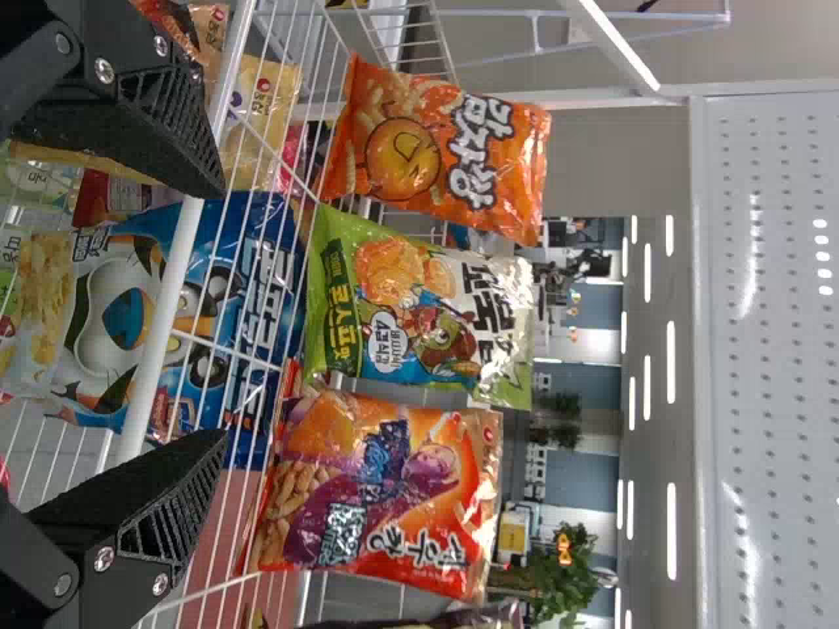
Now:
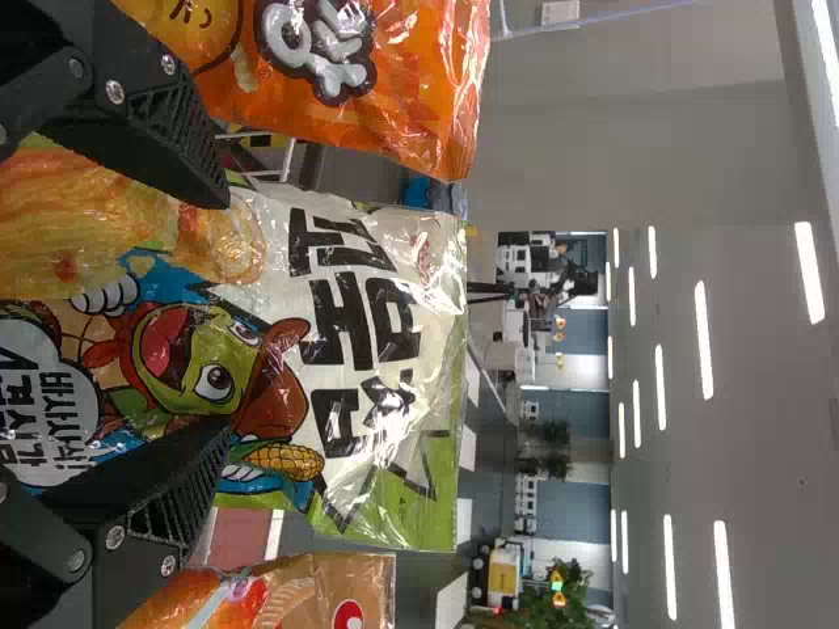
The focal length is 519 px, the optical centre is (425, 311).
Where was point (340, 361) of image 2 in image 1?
[486, 328]
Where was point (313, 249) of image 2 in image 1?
[472, 281]
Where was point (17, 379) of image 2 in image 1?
[384, 333]
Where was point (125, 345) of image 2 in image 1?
[415, 321]
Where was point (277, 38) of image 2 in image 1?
[455, 184]
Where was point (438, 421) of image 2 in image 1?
[521, 356]
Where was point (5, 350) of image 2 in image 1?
[381, 322]
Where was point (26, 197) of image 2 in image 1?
[375, 264]
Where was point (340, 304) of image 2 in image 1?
[485, 305]
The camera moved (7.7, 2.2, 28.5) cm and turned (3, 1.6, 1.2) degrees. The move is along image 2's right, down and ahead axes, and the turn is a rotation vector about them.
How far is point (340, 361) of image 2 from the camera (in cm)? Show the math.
In image 1: (486, 328)
Lens distortion: small
With the camera's turn undone = (486, 328) rotated by (-3, -1.6, -1.2) degrees = (472, 354)
Parallax in x = 472 - 340 = 132 px
Pixels from centre = 472 - 425 = 47 px
Depth = (focal length · move right - pixels from centre · move ahead) / parallax = (519 · 7.7 - 47 · 28.5) / 132 = (3996.3 - 1339.5) / 132 = 2656.8 / 132 = 20.1 cm
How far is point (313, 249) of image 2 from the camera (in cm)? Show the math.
In image 1: (472, 281)
Lens distortion: small
With the camera's turn undone = (472, 281) rotated by (-3, -1.6, -1.2) degrees = (457, 307)
Parallax in x = 457 - 313 = 144 px
Pixels from centre = 457 - 425 = 32 px
Depth = (focal length · move right - pixels from centre · move ahead) / parallax = (519 · 7.7 - 32 · 28.5) / 144 = (3996.3 - 912) / 144 = 3084.3 / 144 = 21.4 cm
